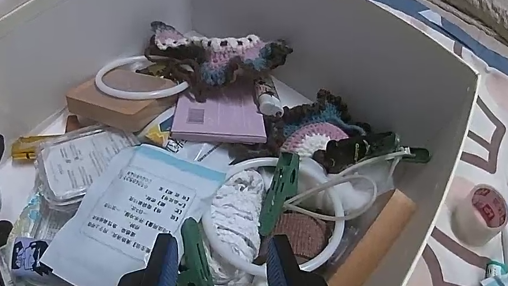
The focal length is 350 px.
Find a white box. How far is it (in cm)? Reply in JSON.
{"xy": [333, 7], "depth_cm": 22.7}
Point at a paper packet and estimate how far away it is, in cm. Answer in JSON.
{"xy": [143, 203], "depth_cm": 18.1}
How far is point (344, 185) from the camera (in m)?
0.212
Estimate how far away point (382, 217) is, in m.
0.160
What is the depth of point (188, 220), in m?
0.176
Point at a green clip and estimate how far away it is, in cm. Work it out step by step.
Position in the image: (280, 186)
Endpoints: (266, 236), (295, 153)
Apparent size = √((295 − 266)² + (236 − 153)²) = 88 px
Actual size ≈ 5.3 cm
Distance from the camera = focal length × actual size / apparent size = 350 × 5.3 / 88 = 21.1 cm
